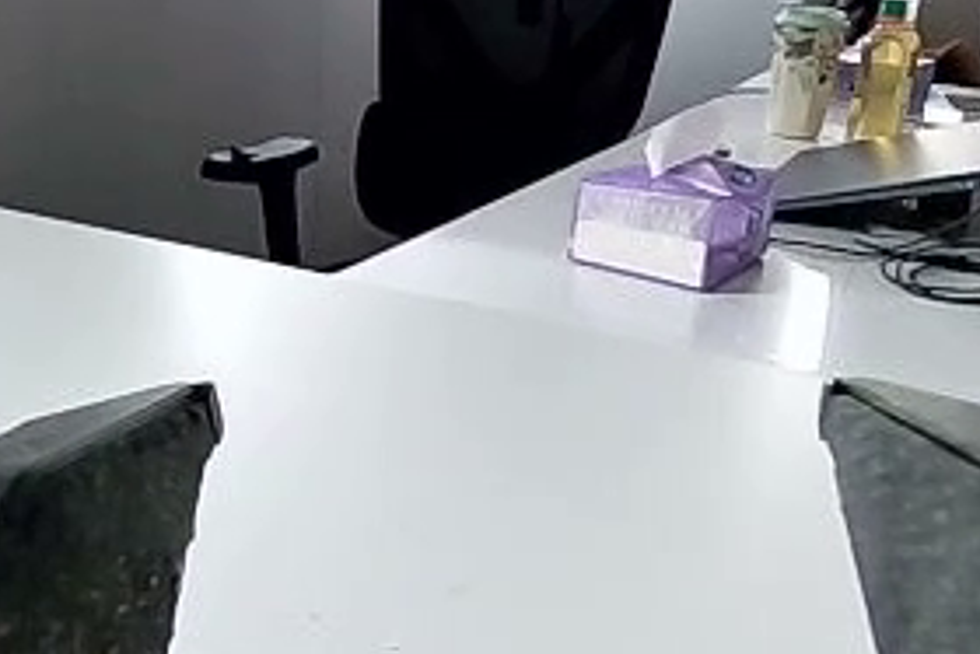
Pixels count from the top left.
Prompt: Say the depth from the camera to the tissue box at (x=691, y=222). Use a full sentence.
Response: From where the picture was taken, the tissue box at (x=691, y=222) is about 63.7 centimetres away.

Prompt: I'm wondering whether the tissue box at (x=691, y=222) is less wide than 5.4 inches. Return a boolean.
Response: True

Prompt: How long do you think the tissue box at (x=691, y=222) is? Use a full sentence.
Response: The actual length of the tissue box at (x=691, y=222) is close to 12.5 centimetres.

